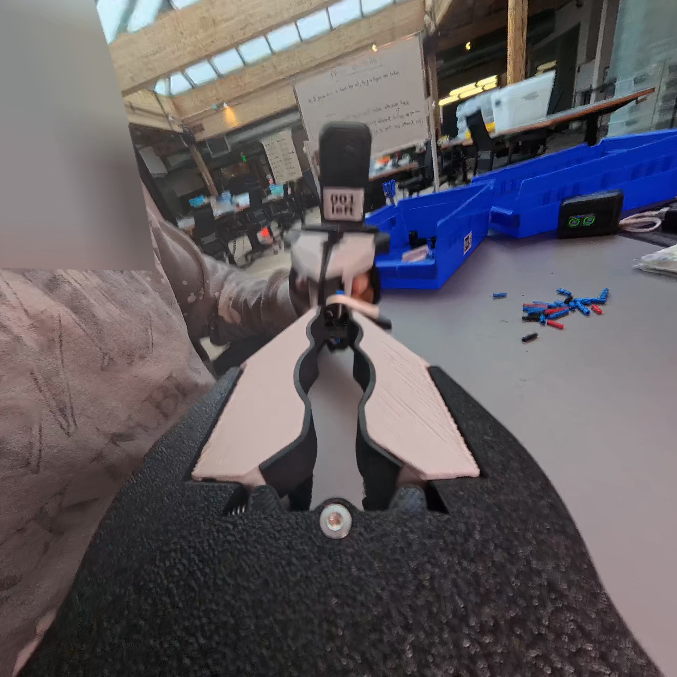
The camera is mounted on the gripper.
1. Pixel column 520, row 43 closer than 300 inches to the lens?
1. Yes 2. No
1.
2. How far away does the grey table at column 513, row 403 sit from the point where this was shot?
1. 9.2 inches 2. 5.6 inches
1.
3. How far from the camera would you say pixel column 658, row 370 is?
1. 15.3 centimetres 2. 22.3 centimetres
2.
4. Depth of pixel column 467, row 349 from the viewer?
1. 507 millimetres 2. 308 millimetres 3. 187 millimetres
2.
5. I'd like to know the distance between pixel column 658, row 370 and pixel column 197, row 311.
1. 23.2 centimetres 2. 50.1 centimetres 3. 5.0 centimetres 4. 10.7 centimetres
2.
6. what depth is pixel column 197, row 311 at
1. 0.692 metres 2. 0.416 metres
2.
